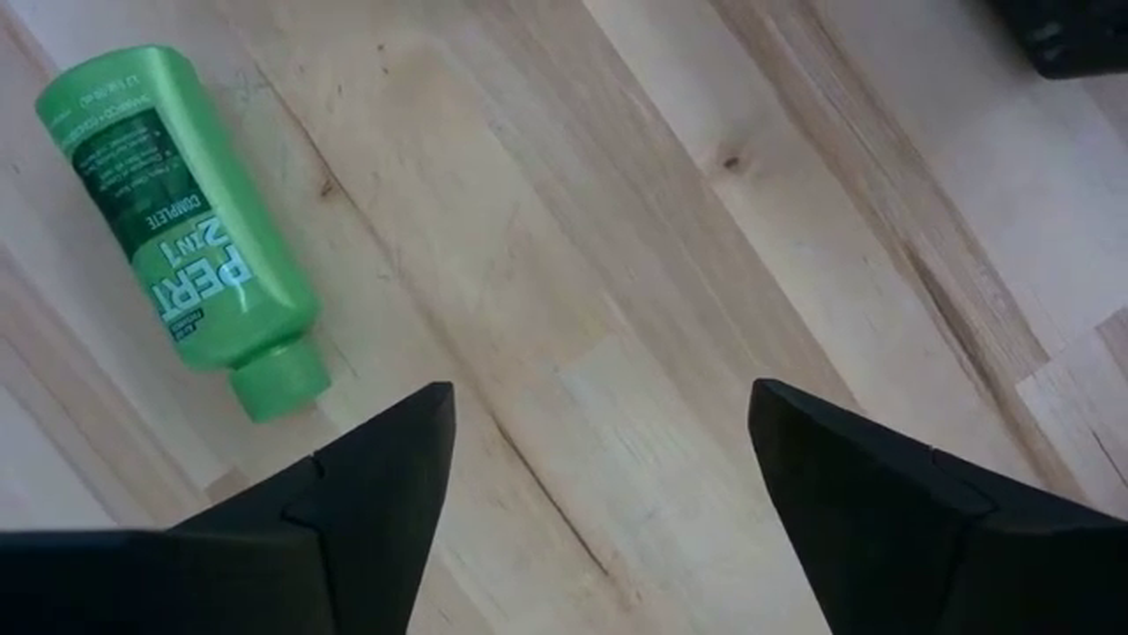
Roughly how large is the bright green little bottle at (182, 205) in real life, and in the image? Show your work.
Physical span ≈ 9.8 cm
Edges: (95, 57), (301, 405)
Span in pixels = √((301 - 95)² + (405 - 57)²) = 404 px
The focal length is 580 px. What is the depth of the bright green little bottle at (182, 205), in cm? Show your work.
Depth = focal length × physical span / span in pixels = 580 × 9.8 / 404 = 14.1 cm
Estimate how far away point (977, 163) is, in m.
0.17
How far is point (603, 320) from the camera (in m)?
0.17
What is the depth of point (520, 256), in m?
0.17
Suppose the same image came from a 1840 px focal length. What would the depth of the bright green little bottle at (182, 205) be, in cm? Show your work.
Depth = focal length × physical span / span in pixels = 1840 × 9.8 / 404 = 44.6 cm
